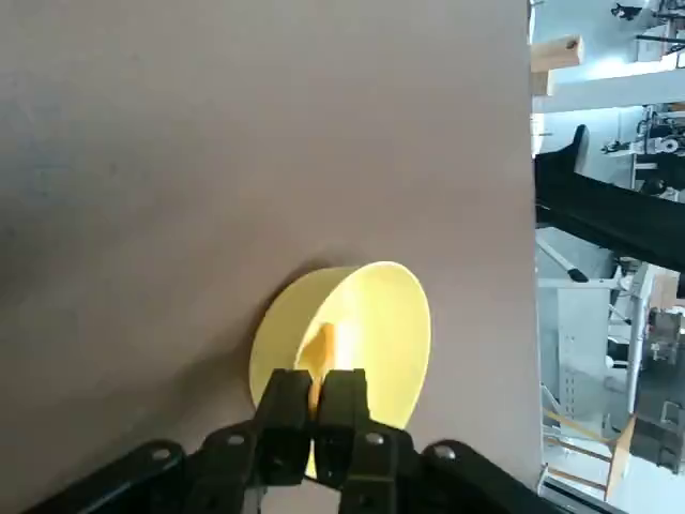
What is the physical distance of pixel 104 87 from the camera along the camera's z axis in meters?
0.148

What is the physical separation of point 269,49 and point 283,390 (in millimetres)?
159

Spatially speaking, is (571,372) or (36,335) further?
(571,372)

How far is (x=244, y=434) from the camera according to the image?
4.08 inches

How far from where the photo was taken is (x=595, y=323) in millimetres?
2138

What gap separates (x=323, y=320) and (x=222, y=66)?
14.4 centimetres

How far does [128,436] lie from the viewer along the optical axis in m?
0.172

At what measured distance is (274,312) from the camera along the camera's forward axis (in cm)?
20.9

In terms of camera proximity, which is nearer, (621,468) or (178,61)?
(178,61)

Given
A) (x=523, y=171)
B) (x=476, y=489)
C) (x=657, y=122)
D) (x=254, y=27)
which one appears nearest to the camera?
(x=476, y=489)

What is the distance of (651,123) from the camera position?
4529 millimetres

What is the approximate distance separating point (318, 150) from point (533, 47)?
80.77 inches

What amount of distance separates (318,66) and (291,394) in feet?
0.571

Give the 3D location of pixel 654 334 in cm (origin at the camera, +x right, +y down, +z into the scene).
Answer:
(145.5, 34.5, 193.4)

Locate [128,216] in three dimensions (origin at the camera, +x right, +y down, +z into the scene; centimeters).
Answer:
(-8.5, -1.7, 16.1)

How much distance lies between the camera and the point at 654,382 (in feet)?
6.627

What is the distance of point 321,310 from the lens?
7.25 inches

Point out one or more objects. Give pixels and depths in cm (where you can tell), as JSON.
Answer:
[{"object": "small yellow bowl", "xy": [384, 321], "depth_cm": 26.6}, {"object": "gray cup brush", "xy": [326, 348]}]
